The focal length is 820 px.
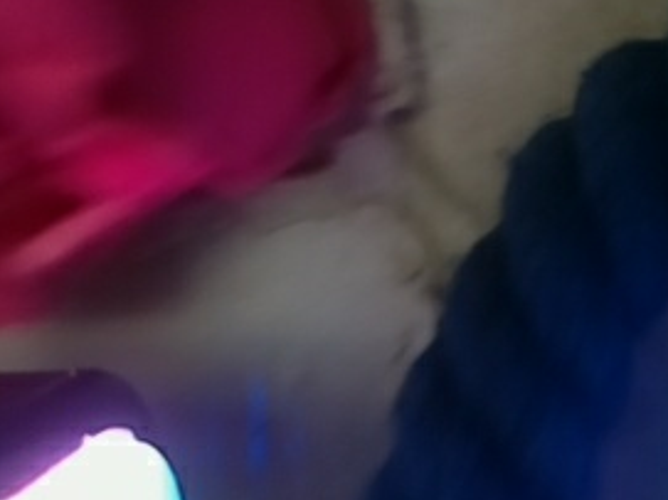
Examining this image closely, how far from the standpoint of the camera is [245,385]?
0.085 meters

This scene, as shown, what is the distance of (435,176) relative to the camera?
0.077 metres

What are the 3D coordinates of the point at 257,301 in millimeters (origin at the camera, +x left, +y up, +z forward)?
(8, -5, 83)

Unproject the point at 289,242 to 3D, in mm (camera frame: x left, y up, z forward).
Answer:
(4, 1, 81)

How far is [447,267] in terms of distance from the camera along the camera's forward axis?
79 mm

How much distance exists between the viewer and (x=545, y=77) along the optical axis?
0.242ft

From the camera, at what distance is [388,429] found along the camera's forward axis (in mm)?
83

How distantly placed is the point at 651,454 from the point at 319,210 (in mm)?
41

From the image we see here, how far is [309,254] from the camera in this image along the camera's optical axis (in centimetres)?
8.1

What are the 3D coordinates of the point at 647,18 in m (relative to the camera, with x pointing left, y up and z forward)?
(-0.029, 0.021, 0.071)

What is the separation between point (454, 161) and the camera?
0.077 meters

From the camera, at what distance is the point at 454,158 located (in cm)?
7.7

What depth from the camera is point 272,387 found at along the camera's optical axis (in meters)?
0.084
